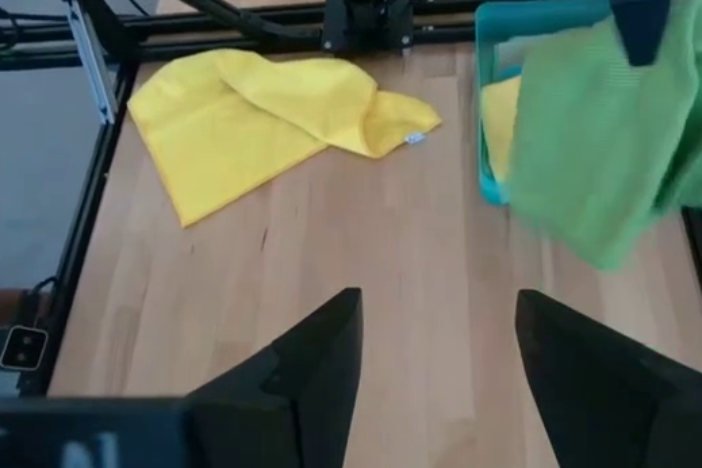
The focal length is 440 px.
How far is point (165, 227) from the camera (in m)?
0.552
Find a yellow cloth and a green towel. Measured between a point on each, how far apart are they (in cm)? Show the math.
Yellow cloth: pixel (238, 114), depth ~ 59.4 cm
Green towel: pixel (639, 144), depth ~ 26.2 cm
Gap in the image plane ~ 37.3 cm
Depth gap = 59.4 - 26.2 = 33.2 cm
Straight-line distance = sqrt(gap in the image plane**2 + depth gap**2) = sqrt(37.3**2 + 33.2**2) = 49.9 cm
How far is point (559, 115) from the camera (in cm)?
28.9
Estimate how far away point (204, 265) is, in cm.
52.7
